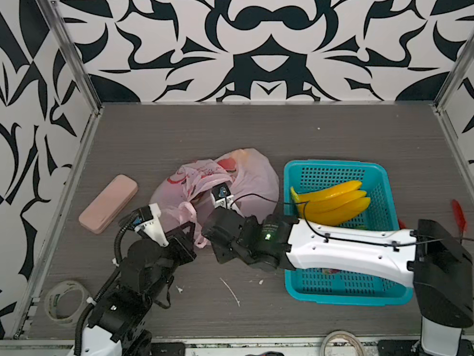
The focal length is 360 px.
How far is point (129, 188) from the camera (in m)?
1.000
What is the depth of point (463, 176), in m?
1.090
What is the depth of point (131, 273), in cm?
59.8
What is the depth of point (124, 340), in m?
0.589
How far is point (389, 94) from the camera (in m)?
1.275
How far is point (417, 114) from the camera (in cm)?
123.3
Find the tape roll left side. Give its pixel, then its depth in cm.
(58, 288), 81.4 cm
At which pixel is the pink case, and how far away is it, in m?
(99, 214), 0.944 m
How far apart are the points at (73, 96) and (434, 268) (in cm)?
110.1
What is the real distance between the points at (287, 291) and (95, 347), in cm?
36.9
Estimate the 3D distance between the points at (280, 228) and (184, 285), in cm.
40.6
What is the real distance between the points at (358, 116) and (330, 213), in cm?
41.9
